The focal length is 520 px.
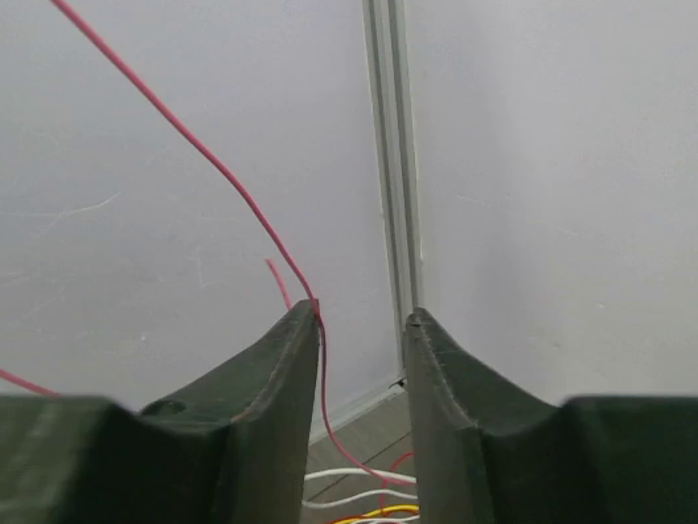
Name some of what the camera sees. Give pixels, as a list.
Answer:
- red wire (185,132)

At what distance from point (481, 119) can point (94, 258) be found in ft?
1.20

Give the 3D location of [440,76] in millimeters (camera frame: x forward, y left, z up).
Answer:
(495, -89, 180)

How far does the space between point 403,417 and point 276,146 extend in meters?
0.32

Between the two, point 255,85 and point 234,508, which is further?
point 255,85

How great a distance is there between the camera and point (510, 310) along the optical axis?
52.1cm

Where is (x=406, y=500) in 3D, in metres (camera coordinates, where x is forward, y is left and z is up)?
(0.482, -0.054, -0.223)

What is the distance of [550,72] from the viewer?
39.2cm

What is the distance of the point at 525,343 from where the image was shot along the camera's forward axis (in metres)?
0.52

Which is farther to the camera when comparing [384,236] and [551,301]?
[384,236]

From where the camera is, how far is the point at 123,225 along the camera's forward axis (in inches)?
17.96

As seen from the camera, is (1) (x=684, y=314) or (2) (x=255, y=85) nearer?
(1) (x=684, y=314)

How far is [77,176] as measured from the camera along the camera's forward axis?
0.43 meters

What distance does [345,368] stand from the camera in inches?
25.30

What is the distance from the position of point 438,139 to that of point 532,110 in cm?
12.6

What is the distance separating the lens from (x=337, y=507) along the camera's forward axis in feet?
1.59

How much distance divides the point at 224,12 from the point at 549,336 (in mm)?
415

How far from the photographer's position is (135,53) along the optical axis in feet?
1.38
